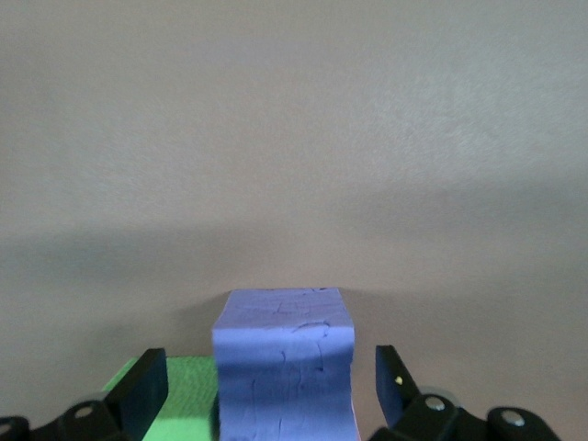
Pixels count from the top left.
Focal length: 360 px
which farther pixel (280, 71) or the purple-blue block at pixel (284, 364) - Pixel (280, 71).
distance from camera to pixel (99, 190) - 20.4 cm.
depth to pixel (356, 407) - 22.0 cm.
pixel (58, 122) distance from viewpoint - 20.0 cm.
